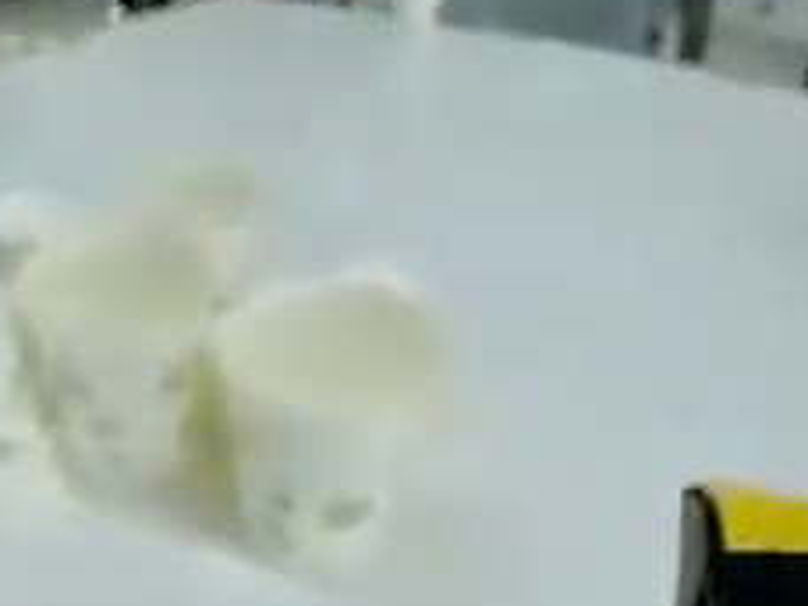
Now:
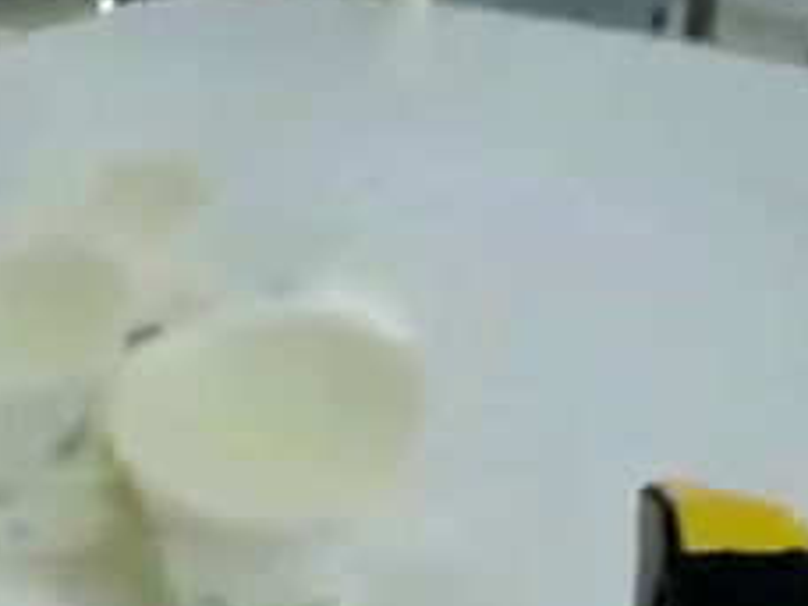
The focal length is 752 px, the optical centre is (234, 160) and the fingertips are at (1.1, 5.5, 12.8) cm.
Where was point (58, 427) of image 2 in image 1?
[163, 368]
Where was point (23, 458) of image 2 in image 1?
[130, 395]
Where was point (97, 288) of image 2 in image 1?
[185, 267]
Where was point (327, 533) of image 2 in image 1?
[379, 446]
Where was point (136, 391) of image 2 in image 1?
[228, 337]
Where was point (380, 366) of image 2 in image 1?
[419, 326]
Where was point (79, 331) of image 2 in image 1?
[174, 297]
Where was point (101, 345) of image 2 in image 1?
[193, 308]
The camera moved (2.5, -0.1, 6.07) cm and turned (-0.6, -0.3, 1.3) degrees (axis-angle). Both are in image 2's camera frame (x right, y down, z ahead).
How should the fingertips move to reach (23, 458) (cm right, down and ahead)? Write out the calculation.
Match in image 1: (130, 395)
Lens distortion: too large to triangulate
Depth by eye ≈ 18.3 cm
Right of the camera ≈ -5.6 cm
Down from the camera ≈ 7.9 cm
From the fingertips = (right, down, depth) - fingertips = (-5.6, 7.9, 18.3) - (1.1, 5.5, 12.8) = (-6.7, 2.4, 5.5) cm
Between the fingers? no
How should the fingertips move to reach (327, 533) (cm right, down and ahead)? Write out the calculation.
Match in image 1: (379, 446)
Lens distortion: too large to triangulate
Depth by eye ≈ 14.1 cm
Right of the camera ≈ 1.9 cm
Down from the camera ≈ 7.7 cm
From the fingertips = (right, down, depth) - fingertips = (1.9, 7.7, 14.1) - (1.1, 5.5, 12.8) = (0.8, 2.2, 1.3) cm
Between the fingers? no
